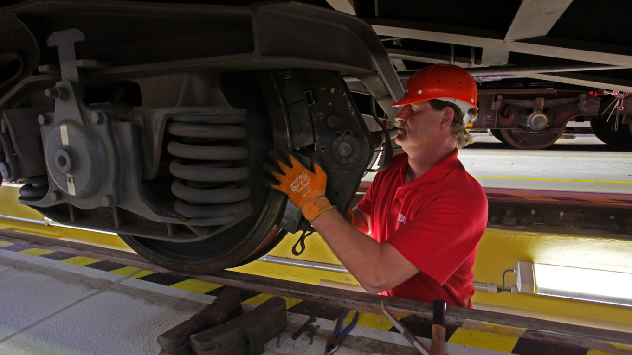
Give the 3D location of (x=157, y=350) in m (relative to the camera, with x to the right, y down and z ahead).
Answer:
(-0.55, 0.60, 1.34)

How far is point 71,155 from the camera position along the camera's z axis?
142cm

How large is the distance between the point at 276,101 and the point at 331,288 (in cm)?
91

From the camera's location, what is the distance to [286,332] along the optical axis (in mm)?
1435

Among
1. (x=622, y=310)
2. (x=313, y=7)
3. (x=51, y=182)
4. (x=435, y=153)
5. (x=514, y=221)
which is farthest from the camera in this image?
(x=514, y=221)

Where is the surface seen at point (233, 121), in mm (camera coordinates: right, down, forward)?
(-309, -208, 1426)

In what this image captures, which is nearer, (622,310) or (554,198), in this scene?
(622,310)

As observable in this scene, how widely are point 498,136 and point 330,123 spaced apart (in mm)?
6370

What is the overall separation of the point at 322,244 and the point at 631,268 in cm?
285

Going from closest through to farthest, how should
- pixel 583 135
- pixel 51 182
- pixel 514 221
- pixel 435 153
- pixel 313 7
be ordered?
pixel 313 7 → pixel 51 182 → pixel 435 153 → pixel 514 221 → pixel 583 135

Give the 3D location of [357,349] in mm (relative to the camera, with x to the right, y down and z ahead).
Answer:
(145, 595, 1319)

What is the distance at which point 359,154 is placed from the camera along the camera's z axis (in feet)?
5.22

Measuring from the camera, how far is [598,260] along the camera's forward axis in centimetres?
355

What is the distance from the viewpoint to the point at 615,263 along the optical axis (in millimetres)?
3507

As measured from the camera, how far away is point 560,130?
5653 mm

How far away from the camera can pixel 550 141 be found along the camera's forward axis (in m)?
6.24

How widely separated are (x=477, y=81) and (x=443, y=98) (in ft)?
11.3

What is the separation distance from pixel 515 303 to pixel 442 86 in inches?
105

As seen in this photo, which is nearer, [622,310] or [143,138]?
[143,138]

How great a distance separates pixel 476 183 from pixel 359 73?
0.74 m

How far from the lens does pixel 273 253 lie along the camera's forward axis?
14.1 feet

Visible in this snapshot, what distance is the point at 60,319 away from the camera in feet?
5.15

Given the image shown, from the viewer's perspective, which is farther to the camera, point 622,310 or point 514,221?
point 514,221
